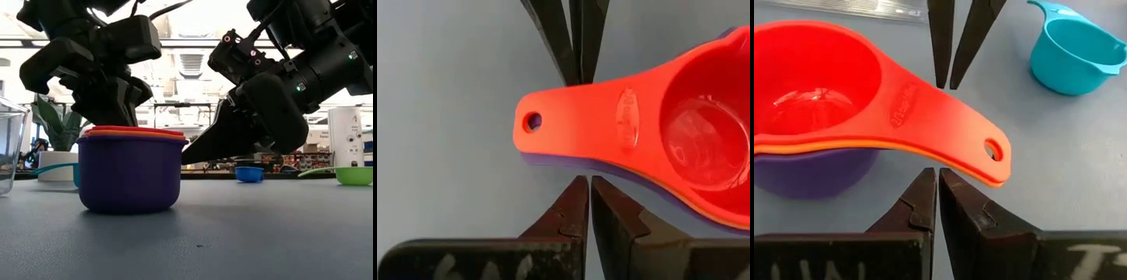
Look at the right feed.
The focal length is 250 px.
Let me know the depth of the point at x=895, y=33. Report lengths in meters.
It's 0.239 m away.
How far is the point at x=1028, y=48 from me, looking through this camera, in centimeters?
Its depth is about 27.5 cm.
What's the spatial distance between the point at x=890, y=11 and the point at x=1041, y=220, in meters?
Somewhere around 0.239 m.
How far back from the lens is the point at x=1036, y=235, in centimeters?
I'd estimate 3.8 cm.
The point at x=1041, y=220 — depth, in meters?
Roughly 0.154 m.
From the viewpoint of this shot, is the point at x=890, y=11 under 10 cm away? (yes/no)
No.
